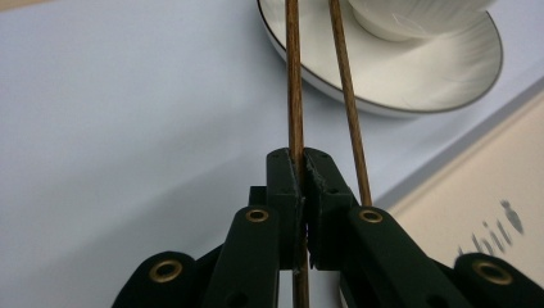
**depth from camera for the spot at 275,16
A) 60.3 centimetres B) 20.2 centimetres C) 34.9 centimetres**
B

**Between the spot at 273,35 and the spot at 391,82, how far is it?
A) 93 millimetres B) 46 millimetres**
A

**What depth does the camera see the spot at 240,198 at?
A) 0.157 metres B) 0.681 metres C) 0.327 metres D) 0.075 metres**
A

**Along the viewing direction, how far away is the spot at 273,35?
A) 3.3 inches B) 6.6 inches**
B

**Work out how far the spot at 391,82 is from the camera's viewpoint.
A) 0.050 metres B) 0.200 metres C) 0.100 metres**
B

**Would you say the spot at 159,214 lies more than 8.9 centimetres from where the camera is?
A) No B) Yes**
B

